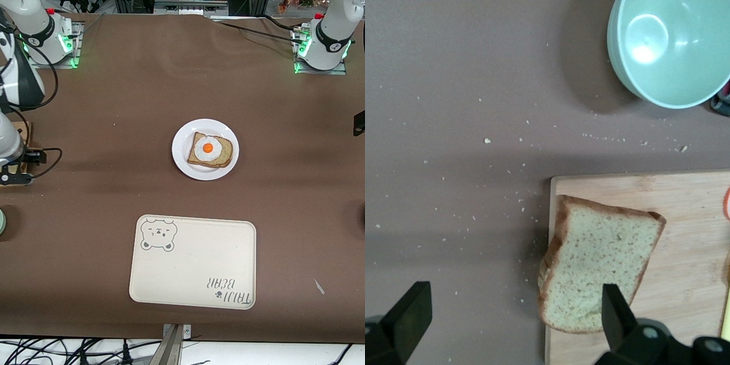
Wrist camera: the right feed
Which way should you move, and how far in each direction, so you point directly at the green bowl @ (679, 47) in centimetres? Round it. 14 cm to the right, 17 cm up
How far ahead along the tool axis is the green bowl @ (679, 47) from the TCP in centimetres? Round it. 12 cm
